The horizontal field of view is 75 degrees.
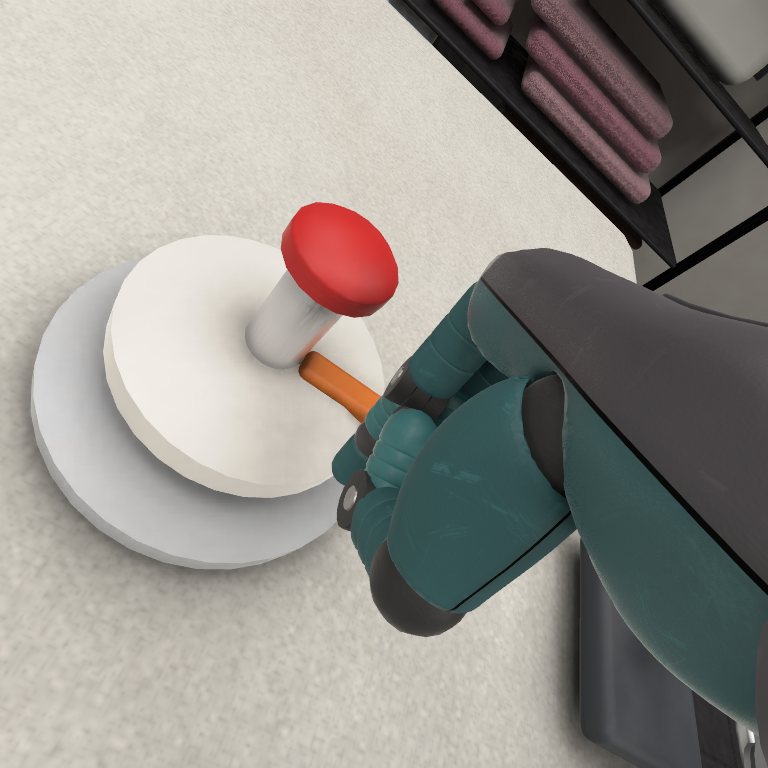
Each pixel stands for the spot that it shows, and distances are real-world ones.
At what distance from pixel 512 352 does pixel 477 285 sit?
0.03 m

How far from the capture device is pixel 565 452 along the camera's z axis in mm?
74

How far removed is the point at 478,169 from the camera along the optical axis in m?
0.59

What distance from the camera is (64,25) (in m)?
0.32

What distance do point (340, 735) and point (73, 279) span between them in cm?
24.4

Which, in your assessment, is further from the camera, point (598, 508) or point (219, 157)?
point (219, 157)

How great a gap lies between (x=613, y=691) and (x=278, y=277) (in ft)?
0.94

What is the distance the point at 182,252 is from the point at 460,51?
1.64 metres

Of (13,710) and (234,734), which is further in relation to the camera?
(234,734)

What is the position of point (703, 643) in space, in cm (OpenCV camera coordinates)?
(3.5, 2.8, 5.4)

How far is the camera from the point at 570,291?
93 mm

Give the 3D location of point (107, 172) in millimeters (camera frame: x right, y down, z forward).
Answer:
(-156, -120, 284)

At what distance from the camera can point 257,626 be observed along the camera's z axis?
220 millimetres

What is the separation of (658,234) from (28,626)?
2133mm

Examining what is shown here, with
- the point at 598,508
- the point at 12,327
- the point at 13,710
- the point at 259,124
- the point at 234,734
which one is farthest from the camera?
the point at 259,124

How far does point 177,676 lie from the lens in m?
0.20

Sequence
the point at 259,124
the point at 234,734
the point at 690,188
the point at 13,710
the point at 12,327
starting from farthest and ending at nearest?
1. the point at 690,188
2. the point at 259,124
3. the point at 12,327
4. the point at 234,734
5. the point at 13,710

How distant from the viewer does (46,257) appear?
241mm

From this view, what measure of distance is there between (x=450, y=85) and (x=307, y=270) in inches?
24.79

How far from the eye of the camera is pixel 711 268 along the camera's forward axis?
2.48 meters

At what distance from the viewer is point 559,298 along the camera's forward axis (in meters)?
0.09

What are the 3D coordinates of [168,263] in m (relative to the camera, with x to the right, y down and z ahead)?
(-0.087, -0.048, 0.202)

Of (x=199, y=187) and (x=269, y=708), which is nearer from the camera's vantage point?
(x=269, y=708)
